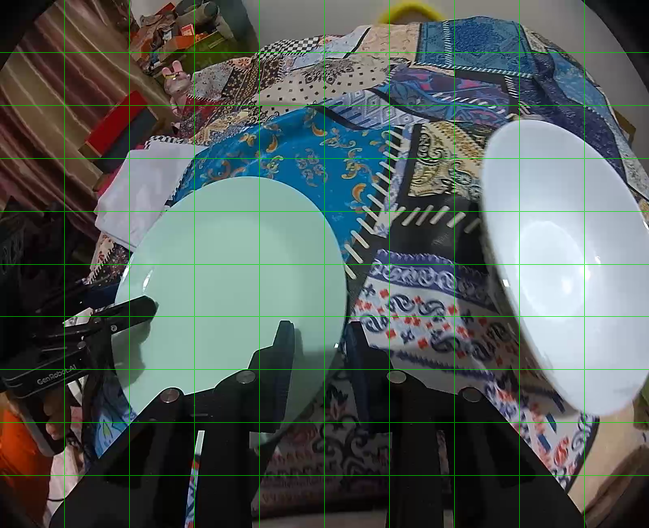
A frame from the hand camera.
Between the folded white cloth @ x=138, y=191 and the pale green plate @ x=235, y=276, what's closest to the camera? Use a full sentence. Between the pale green plate @ x=235, y=276 and the folded white cloth @ x=138, y=191, the nearer to the camera turns out to be the pale green plate.
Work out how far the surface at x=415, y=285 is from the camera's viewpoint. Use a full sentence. Along the camera's viewing axis, the surface at x=415, y=285 is 12.0 centimetres out.
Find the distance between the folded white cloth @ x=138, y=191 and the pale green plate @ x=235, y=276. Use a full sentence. The 3D distance between the folded white cloth @ x=138, y=191 and the pale green plate @ x=235, y=276 comes to 54.7 centimetres.
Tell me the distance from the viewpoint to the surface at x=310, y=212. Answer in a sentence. The distance from the camera to the surface at x=310, y=212 comes out to 14.3 centimetres.
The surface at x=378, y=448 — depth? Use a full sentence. The z-distance from the camera to the surface at x=378, y=448 is 8.5 centimetres.
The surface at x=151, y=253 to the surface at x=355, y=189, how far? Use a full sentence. The surface at x=355, y=189 lies at a distance from the surface at x=151, y=253 of about 16.8 centimetres.
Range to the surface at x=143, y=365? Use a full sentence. Along the camera's viewing axis, the surface at x=143, y=365 is 14.1 centimetres out.
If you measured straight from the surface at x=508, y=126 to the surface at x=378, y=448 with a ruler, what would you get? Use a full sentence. As the crow flies, the surface at x=508, y=126 to the surface at x=378, y=448 is 15.8 centimetres.
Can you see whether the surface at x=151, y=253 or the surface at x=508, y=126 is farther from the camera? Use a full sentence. Of the surface at x=151, y=253 and the surface at x=508, y=126, the one sitting further away is the surface at x=151, y=253.
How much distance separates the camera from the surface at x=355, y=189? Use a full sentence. Looking through the camera, the surface at x=355, y=189 is about 16.2 centimetres away.
